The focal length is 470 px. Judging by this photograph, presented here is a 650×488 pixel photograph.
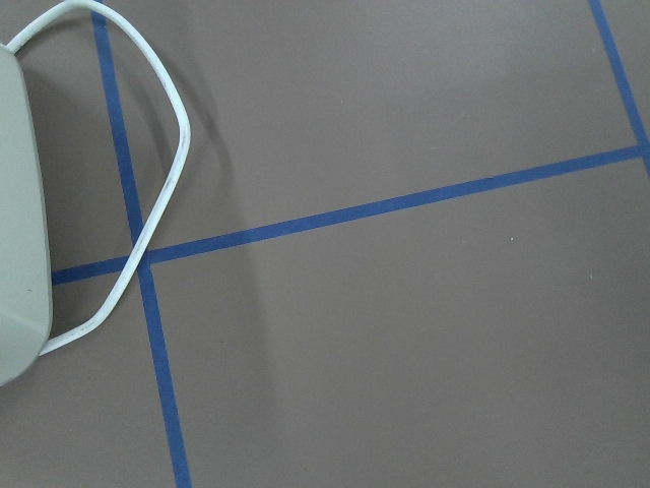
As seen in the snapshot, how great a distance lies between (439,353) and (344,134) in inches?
7.01

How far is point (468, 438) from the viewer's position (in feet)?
1.098

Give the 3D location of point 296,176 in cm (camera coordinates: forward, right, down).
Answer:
(35.5, -2.2, -5.2)

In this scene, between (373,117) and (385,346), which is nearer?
(385,346)

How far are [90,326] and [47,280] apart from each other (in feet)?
0.136

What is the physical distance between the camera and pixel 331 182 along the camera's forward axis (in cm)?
35.6

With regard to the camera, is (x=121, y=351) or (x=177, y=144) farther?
(x=177, y=144)

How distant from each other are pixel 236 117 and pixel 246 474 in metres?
0.257

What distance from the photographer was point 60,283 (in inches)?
13.10

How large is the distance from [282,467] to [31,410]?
0.175 metres

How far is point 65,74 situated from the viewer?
0.356 metres

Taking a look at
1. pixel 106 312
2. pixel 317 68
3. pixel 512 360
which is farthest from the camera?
pixel 317 68

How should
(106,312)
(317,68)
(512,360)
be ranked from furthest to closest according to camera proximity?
1. (317,68)
2. (512,360)
3. (106,312)

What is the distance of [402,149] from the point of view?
363mm

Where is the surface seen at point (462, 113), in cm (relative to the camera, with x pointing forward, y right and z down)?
(37.1, 10.8, -10.4)

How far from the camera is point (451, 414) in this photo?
33.6 cm

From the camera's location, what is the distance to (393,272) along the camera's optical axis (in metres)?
0.349

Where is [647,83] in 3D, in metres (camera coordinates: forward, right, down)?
(0.386, 0.266, -0.134)

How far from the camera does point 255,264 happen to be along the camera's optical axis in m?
0.343

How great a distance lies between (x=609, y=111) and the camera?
1.246ft

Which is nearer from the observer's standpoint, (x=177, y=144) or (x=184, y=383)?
(x=184, y=383)

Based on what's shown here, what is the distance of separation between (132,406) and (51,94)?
0.237 metres

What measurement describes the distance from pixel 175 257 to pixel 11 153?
11.9 centimetres
